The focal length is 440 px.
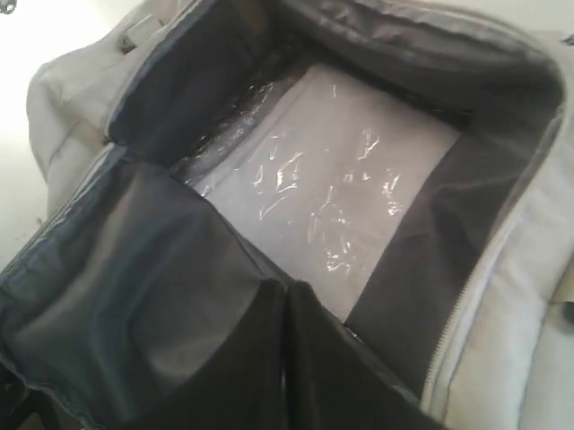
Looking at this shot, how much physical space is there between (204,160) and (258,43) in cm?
12.1

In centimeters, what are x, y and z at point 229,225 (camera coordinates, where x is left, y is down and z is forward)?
(4.5, 2.2, 34.6)

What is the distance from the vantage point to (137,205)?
340 mm

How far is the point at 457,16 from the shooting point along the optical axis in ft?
0.90

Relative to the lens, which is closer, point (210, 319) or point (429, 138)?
point (210, 319)

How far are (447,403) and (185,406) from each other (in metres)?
0.16

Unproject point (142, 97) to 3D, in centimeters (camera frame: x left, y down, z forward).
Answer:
(11.3, -7.8, 34.8)

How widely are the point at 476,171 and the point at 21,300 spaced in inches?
12.78

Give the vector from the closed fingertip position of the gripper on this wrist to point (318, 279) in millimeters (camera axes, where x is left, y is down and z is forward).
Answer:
(-27, 34, 233)

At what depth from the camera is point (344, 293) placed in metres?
0.35

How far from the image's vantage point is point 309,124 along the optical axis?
1.386 feet

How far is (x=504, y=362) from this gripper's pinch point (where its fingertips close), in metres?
0.11

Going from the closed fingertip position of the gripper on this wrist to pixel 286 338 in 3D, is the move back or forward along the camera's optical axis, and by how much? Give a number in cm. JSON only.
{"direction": "back", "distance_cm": 2.6}

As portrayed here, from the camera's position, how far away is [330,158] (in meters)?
0.40

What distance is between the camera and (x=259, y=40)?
41.3 centimetres

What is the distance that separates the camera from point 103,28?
654mm

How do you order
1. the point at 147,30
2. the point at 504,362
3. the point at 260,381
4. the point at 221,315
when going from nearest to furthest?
the point at 260,381 → the point at 504,362 → the point at 221,315 → the point at 147,30

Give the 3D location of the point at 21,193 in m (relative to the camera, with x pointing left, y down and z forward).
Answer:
(0.318, -0.005, 0.535)

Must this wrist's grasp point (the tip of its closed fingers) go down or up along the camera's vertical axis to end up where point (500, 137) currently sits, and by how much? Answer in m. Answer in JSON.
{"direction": "up", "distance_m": 0.070}

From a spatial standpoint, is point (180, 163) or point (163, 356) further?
point (180, 163)

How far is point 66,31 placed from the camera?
0.67 meters

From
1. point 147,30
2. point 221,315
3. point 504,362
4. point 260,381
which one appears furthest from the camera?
point 147,30

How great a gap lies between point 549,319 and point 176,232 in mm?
249

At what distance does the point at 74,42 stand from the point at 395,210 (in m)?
0.54

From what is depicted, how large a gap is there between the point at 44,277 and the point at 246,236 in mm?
151

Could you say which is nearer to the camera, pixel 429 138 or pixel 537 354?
pixel 537 354

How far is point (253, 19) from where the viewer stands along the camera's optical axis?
15.47 inches
